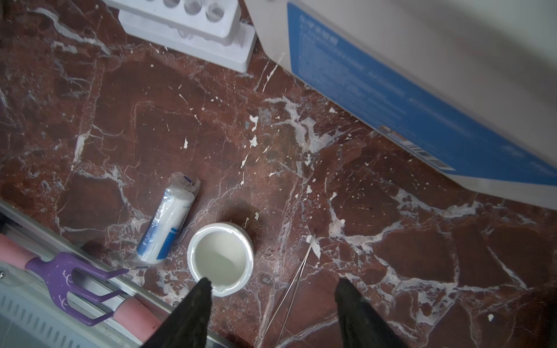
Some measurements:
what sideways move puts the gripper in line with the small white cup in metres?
0.058 metres to the left
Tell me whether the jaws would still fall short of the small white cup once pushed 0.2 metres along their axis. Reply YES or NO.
NO
